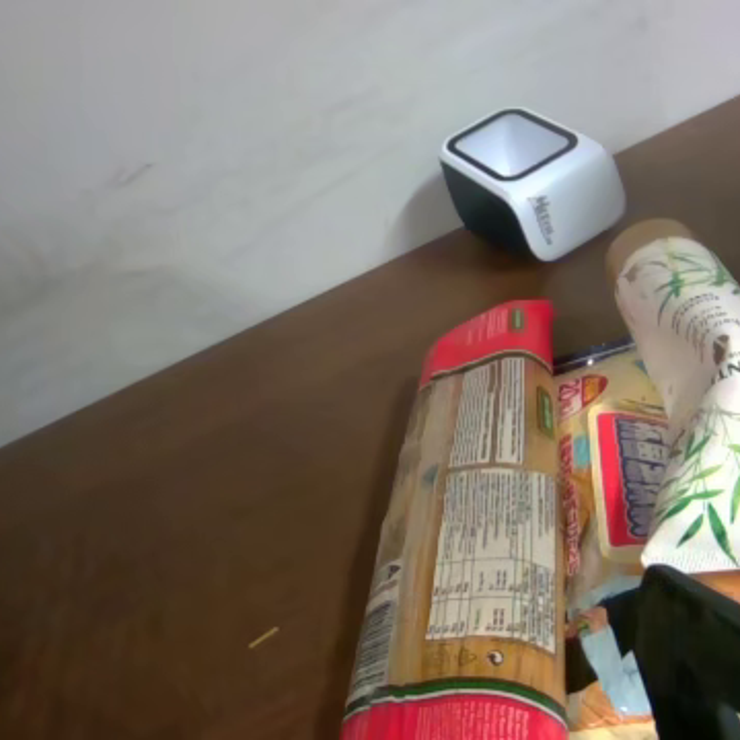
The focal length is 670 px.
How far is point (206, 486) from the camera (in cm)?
43.8
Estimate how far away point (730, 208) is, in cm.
45.5
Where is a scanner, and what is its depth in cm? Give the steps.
Location: (531, 183)
Edge pixels: (459, 219), (603, 148)
Size in the image = √((603 - 459)² + (219 - 148)²) = 161 px
Physical size ≈ 12.0 cm
Distance = focal length · physical size / size in the image = 670 · 12.0 / 161 = 49.9 cm
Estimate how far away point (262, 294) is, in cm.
60.3
